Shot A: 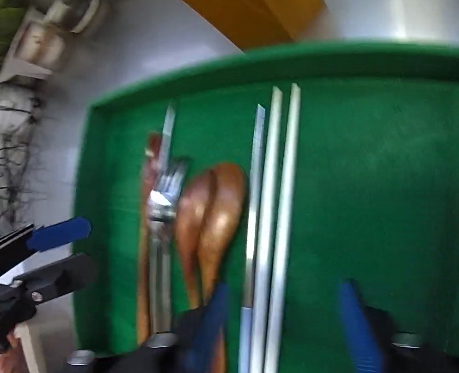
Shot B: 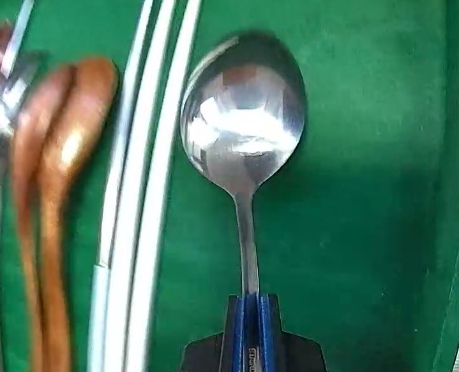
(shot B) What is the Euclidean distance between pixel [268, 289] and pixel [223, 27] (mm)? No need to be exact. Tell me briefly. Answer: Straight line: 111 mm.
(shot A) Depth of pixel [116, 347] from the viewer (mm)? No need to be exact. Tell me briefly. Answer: About 259 mm from the camera.
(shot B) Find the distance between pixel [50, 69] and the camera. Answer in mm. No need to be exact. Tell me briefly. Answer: About 187 mm from the camera.
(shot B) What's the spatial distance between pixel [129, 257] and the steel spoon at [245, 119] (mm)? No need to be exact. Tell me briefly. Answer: I'd say 75 mm.
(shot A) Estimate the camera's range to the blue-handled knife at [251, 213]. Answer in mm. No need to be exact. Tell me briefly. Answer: Its depth is about 176 mm.
